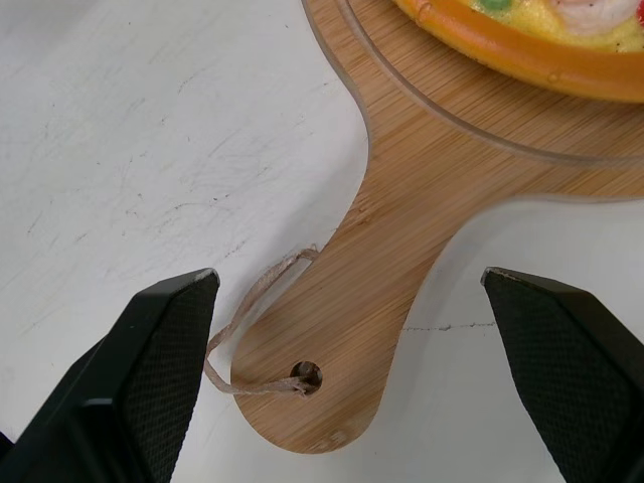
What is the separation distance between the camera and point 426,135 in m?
0.122

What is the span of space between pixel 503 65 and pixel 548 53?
12mm

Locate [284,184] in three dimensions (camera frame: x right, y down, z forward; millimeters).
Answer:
(-13, -20, 133)

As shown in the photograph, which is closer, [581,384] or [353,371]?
[581,384]

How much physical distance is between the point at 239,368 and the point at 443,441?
67mm

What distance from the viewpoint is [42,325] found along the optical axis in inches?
5.27

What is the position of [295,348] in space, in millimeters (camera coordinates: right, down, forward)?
(-9, 32, 120)

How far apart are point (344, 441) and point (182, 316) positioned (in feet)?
0.228

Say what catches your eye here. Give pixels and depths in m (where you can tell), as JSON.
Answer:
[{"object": "thin cord", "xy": [243, 309]}, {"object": "pale wooden handle", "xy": [401, 252], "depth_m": 0.120}]

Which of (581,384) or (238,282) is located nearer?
(581,384)

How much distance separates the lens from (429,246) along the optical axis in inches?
4.72

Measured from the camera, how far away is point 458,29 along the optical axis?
0.343 ft

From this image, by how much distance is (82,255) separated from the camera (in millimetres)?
135

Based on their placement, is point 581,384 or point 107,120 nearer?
point 581,384

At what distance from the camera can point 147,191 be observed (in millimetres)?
135

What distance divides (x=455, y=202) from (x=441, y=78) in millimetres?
39

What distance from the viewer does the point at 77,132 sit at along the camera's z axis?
0.452 ft

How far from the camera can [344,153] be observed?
133 mm
